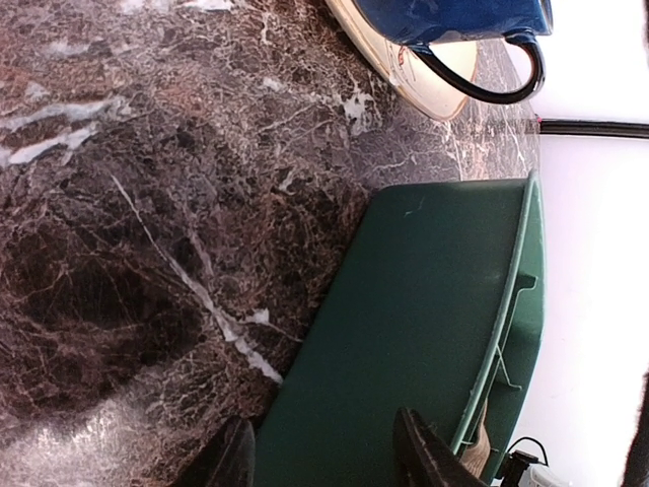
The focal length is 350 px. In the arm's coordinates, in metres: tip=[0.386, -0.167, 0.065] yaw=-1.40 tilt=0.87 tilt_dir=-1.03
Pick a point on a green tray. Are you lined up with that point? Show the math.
Green tray: at (429, 324)
Where the gripper would land if it went straight down: (221, 368)
Error right in the image ≈ 0.049 m
Error up in the image ≈ 0.019 m
Image right, in the arm's axes = (cos(yaw), sin(yaw)) = (cos(-1.40), sin(-1.40)) = (0.170, -0.985)
Image up, in the arm's axes = (-sin(yaw), cos(yaw)) = (0.985, 0.170)
Move = error right × image right + error up × image up = 0.049 × (0.170, -0.985) + 0.019 × (0.985, 0.170) = (0.027, -0.045) m
Goal = tip + move = (0.386, -0.167) + (0.027, -0.045) = (0.413, -0.212) m
Distance to move = √(0.027² + (-0.045)²) = 0.052 m
Lined up (within 0.02 m)? 0.052 ≥ 0.02, so no
